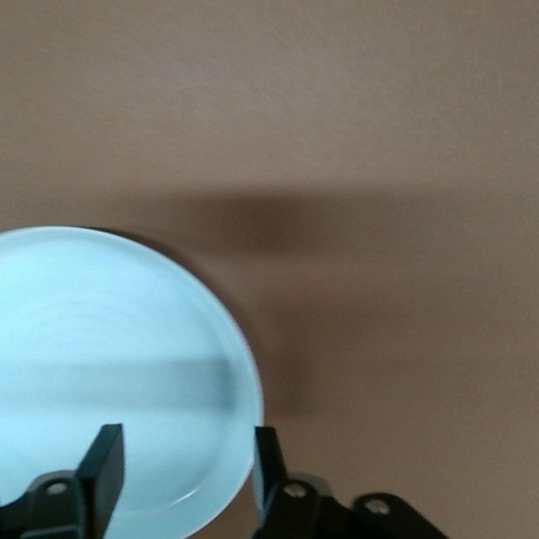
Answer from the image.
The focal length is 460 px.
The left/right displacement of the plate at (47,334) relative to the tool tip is seventy-nine millimetres to the left.
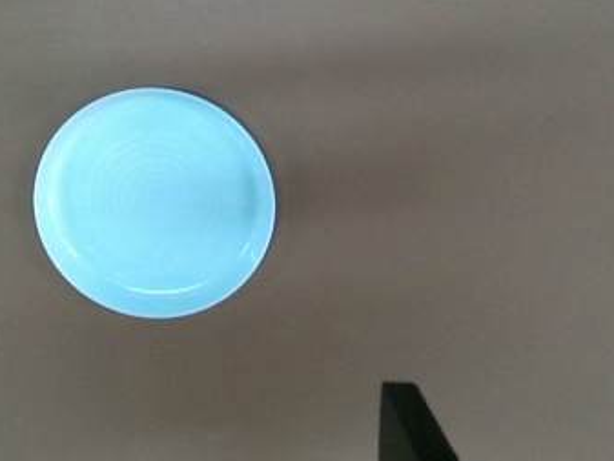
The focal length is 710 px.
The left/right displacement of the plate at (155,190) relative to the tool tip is forty-two millimetres to the left.
